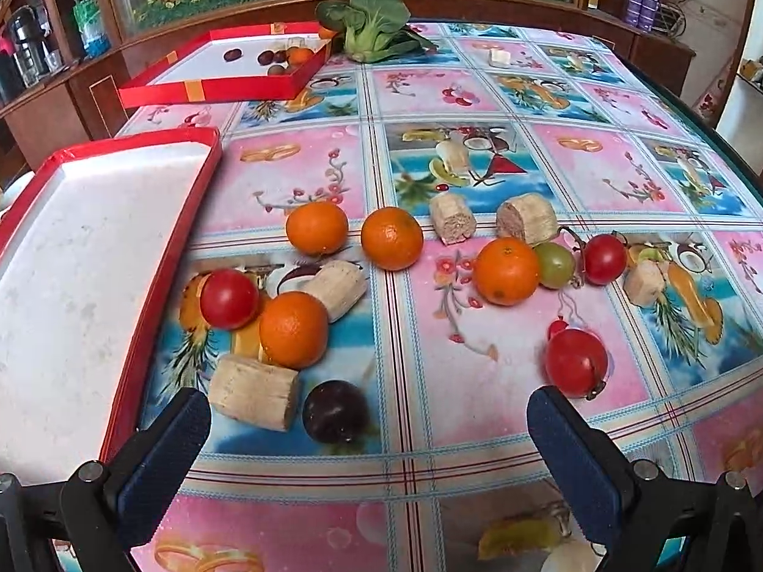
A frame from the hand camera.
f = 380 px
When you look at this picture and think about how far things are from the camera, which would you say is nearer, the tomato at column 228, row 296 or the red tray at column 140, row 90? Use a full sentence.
Between the tomato at column 228, row 296 and the red tray at column 140, row 90, the one closer to the camera is the tomato.
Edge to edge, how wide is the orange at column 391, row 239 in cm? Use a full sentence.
The true width of the orange at column 391, row 239 is 3.2 cm.
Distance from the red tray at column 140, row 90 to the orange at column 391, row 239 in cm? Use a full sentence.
The red tray at column 140, row 90 lies at a distance from the orange at column 391, row 239 of about 41.2 cm.
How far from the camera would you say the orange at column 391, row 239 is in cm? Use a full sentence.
The camera is separated from the orange at column 391, row 239 by 19.7 cm.
